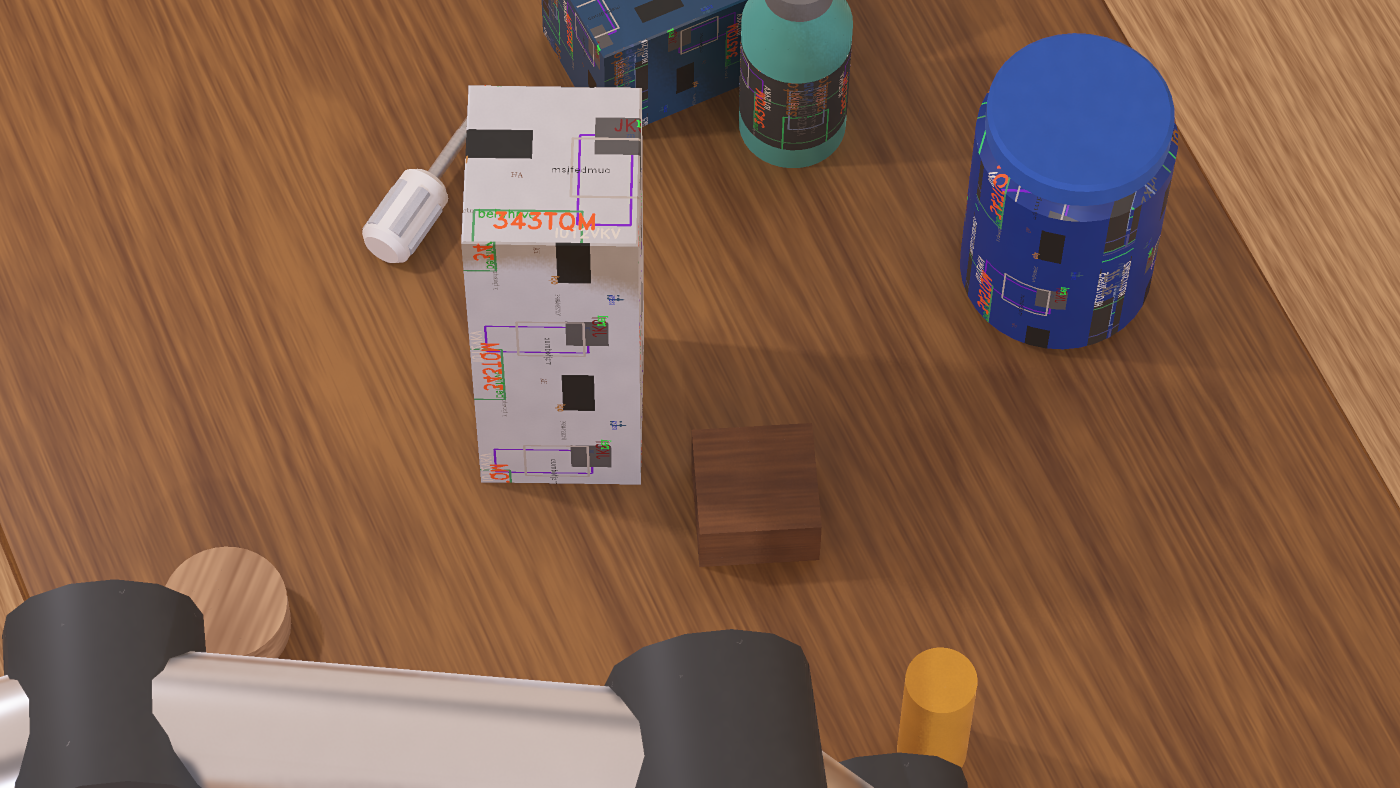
(1) The jar seen at (1068, 190) — depth?
Solution: Looks like 1.70 m.
(2) Please tell me the depth of the box seen at (555, 282) as seen from the camera.
Solution: 1.63 m, roughly.
(3) Can you estimate how far the box seen at (555, 282) is from the jar seen at (1068, 190)?
Solution: It's about 0.22 m.
(4) Is the cylinder seen at (237, 601) farther from the camera than the spot at (1328, 206), or is it the other way around?
Solution: The spot at (1328, 206) is farther.
(5) Distance from the cylinder seen at (237, 601) to the spot at (1020, 271)?
Solution: Around 0.35 m.
